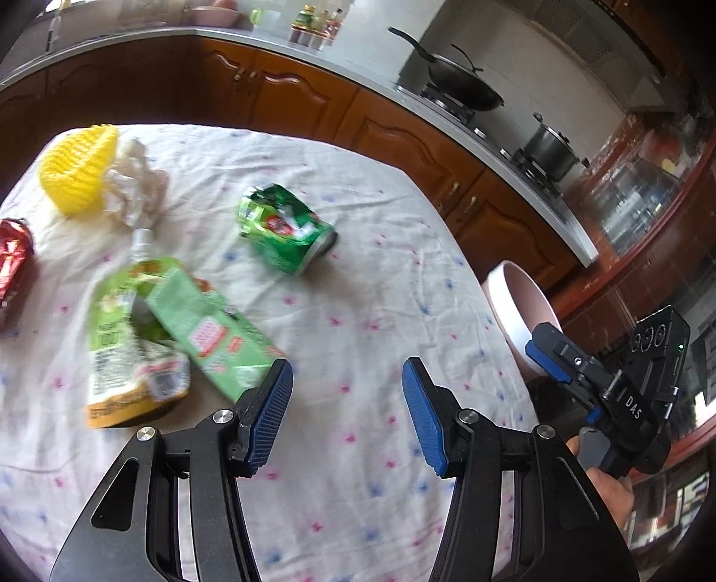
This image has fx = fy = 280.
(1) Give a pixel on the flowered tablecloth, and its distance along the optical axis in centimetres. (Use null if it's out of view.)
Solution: (367,278), 27.9 cm
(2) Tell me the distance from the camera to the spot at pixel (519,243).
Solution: roughly 75.9 cm
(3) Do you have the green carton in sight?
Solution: yep
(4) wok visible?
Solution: yep
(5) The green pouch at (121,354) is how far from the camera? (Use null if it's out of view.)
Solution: roughly 11.9 cm
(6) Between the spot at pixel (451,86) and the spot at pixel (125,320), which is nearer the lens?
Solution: the spot at pixel (125,320)
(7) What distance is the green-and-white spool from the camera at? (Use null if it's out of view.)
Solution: null
